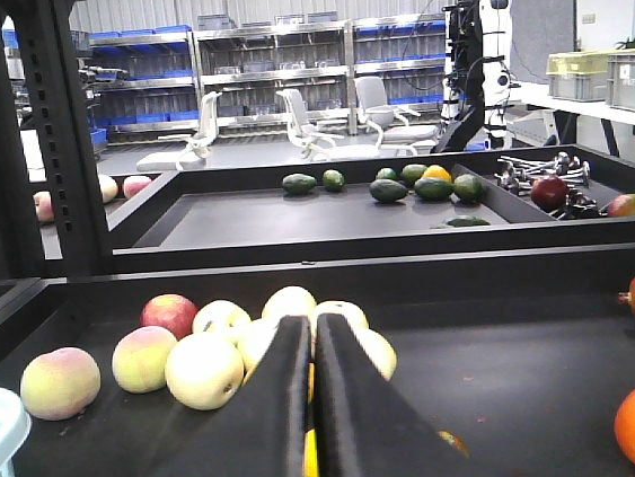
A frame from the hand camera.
**Question:** What depth does the camera see the surface at (x=311, y=202) at (inches)?
**Answer:** 57.3 inches

**Question:** The surface at (x=27, y=259): more than 17 inches from the lens or not? (Y/N)
**Answer:** Y

**Question:** Is the camera closer to the surface at (x=439, y=238) than to the surface at (x=552, y=85)? (Y/N)
**Answer:** Y

**Question:** How far is the surface at (x=86, y=421) from me, looking through this camera (inches)?
**Answer:** 24.9 inches

**Question:** What depth would a depth sensor at the camera report for the surface at (x=375, y=443) (inches)?
**Answer:** 2.8 inches

**Question:** In this picture, how far from the camera is the surface at (x=488, y=407) (inches)?
**Answer:** 23.9 inches

